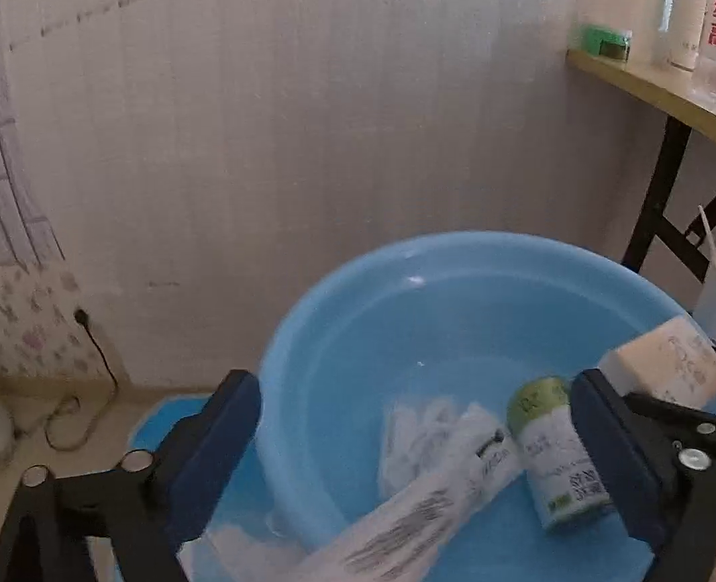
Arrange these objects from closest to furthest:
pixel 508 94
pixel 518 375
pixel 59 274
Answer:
pixel 518 375 → pixel 508 94 → pixel 59 274

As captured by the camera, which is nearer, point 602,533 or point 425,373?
point 602,533

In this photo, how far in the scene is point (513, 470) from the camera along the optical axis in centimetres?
22.0

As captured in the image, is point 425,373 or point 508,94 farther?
point 508,94

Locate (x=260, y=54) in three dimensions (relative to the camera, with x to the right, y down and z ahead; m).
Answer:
(-0.139, -0.307, 0.473)

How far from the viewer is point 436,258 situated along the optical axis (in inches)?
11.04

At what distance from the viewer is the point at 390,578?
122 mm

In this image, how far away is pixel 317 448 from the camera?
197 millimetres

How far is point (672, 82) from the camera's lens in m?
0.351

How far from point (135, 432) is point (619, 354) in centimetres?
32.5

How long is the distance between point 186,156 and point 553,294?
0.530 meters

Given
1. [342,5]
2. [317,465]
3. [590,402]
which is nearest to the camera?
[590,402]

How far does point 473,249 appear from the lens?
0.281m

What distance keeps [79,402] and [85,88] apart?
2.682 ft

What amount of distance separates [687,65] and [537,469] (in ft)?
2.084

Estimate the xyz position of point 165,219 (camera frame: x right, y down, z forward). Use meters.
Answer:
(-0.321, -0.110, 0.623)

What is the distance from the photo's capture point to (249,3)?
42.5cm

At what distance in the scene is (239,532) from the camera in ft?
0.721

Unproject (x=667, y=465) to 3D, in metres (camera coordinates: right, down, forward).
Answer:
(0.061, 0.038, 0.061)

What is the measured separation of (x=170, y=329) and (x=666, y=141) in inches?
37.73

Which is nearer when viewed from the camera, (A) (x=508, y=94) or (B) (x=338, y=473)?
(B) (x=338, y=473)

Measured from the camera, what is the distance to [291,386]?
0.668 feet

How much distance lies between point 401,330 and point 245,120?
41.2 centimetres
